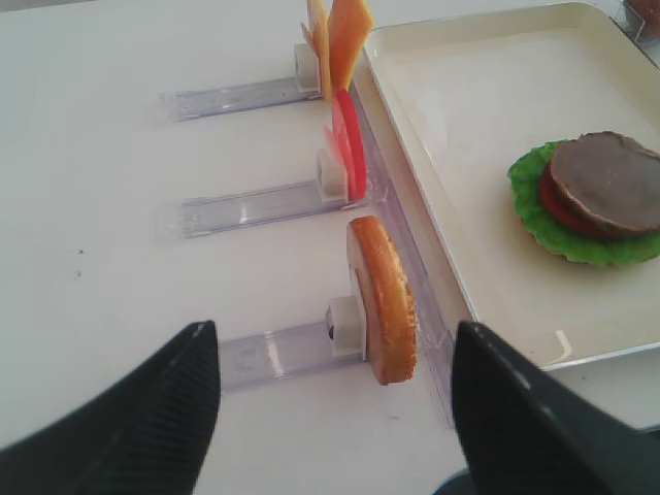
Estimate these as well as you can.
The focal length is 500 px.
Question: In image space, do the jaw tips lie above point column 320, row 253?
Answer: No.

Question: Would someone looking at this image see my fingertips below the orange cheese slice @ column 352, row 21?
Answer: Yes.

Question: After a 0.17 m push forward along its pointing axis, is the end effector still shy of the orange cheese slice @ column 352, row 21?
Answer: Yes.

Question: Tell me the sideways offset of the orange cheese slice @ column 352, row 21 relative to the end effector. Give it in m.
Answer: 0.020 m to the right.

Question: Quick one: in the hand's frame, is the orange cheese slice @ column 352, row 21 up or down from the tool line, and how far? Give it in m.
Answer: 0.075 m up.

